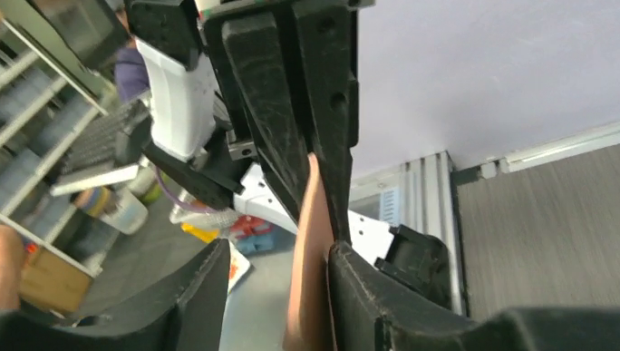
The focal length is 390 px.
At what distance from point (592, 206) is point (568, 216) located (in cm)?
2.9

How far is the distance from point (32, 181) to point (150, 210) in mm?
1023

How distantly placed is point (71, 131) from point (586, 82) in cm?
426.7

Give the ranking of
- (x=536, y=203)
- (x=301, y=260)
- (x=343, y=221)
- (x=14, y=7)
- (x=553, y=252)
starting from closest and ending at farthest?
(x=301, y=260)
(x=343, y=221)
(x=553, y=252)
(x=536, y=203)
(x=14, y=7)

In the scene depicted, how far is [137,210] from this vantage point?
3512 mm

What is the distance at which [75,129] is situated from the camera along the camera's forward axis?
12.629ft

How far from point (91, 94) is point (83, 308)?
2219 mm

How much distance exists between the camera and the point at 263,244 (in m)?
0.829

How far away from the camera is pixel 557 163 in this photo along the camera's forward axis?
0.602 m

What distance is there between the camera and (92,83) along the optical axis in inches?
159.37

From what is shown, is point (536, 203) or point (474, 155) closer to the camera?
point (536, 203)

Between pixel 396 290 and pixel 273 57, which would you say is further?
pixel 273 57

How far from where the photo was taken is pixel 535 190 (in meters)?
0.592

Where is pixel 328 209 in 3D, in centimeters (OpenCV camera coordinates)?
(0.8, 1.6, 17.8)

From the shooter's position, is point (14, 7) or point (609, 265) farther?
point (14, 7)

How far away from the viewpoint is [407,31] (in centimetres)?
60.3

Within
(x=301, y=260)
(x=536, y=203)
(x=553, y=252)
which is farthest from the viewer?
(x=536, y=203)

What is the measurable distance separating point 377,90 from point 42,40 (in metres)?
4.293

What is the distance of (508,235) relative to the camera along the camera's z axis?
22.26 inches

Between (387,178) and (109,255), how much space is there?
3.498m

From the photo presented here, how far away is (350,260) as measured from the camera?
113mm

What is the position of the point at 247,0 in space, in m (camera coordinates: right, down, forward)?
(-0.027, -0.074, 0.168)

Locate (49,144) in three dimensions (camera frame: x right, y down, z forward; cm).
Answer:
(-250.5, -29.9, 360.8)
